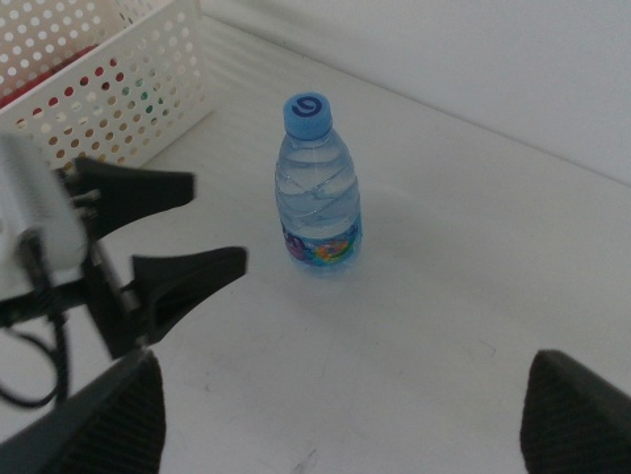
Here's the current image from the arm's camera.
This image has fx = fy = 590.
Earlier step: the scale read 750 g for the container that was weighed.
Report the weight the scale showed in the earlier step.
The scale showed 750 g.
farther from camera: the point at column 90, row 92 or the bottle at column 318, row 191?
I'd go with the point at column 90, row 92.
Would you say pixel column 151, row 314 lies more than 30 inches from where the camera is? Return a boolean.
false
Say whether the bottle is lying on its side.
No, it isn't.
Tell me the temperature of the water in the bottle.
Can't tell from the photo.
I wonder if pixel column 586, row 389 is further away from the camera than pixel column 312, row 294. Return a boolean.
false
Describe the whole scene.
A small clear plastic bottle with a blue cap and a colourful label stands on a plain white surface. A white perforated basket with something red inside is at the upper left. A blurry gripper with black fingers reaches in from the left, and two dark shapes show at the bottom edge.
Camera-to-pixel column 564, row 61 range?
The camera is 19.6 inches from pixel column 564, row 61.
